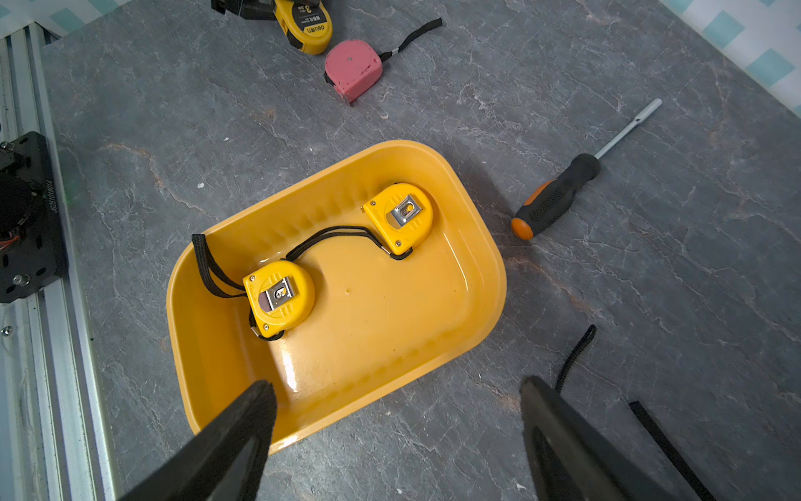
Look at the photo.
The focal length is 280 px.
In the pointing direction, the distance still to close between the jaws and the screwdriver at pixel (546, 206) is 169 mm.
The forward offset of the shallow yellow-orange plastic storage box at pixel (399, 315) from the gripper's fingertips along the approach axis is 139 mm.
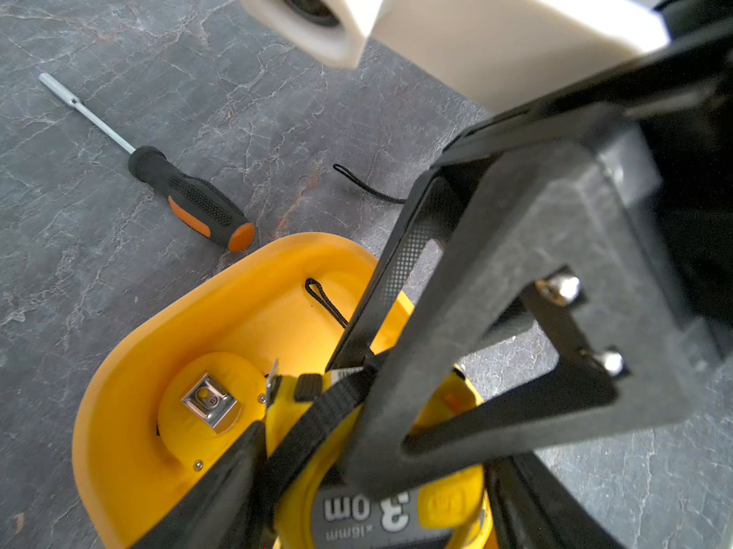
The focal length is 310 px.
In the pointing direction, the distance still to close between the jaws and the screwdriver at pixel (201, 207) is 136 mm.
